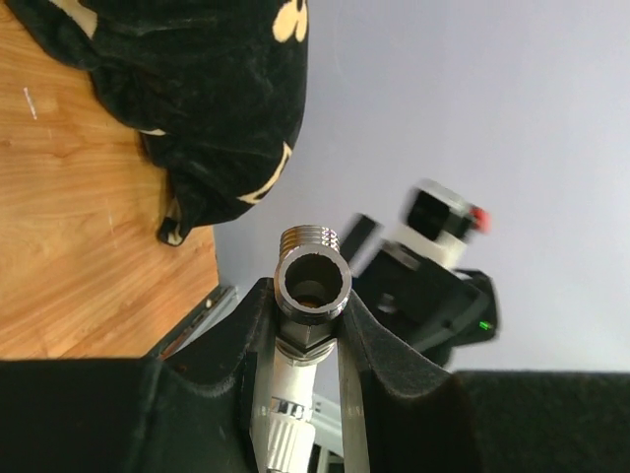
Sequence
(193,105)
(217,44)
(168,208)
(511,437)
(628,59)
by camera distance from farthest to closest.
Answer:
(628,59), (168,208), (193,105), (217,44), (511,437)

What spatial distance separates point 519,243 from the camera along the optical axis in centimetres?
77.7

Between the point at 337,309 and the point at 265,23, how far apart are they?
396 mm

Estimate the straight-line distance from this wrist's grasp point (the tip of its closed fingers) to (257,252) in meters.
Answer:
0.705

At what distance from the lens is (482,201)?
767 mm

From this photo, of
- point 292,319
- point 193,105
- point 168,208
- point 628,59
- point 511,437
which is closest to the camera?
point 511,437

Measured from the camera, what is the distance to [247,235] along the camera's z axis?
2.752 feet

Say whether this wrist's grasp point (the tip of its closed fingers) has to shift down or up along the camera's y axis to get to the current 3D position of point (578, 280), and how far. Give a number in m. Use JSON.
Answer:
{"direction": "down", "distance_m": 0.061}

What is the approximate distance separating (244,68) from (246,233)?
431mm

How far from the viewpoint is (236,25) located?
39.6 centimetres

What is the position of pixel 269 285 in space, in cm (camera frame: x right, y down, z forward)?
(-1.5, 1.6, 13.9)

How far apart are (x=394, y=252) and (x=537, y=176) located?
19.99 inches

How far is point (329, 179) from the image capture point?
79.2 cm

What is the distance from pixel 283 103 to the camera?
1.774ft

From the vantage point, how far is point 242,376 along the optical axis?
0.076 meters

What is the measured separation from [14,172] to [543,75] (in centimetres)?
75.6

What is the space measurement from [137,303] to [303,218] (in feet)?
1.238

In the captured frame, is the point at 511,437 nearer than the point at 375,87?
Yes

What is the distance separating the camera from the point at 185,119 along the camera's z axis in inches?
18.44

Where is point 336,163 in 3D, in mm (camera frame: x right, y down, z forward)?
(38, -135, 783)

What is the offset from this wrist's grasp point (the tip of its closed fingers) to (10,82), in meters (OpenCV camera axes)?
(-0.246, -0.146, 0.192)

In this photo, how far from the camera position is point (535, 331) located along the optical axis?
813 mm

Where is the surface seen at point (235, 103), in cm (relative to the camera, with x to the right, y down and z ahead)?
(-8.9, -14.8, 47.4)

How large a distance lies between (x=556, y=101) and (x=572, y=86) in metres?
0.033

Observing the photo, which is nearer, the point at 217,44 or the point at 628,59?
the point at 217,44

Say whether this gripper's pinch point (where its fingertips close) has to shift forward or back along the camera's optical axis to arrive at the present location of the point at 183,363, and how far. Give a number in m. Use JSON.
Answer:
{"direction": "back", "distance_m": 0.071}
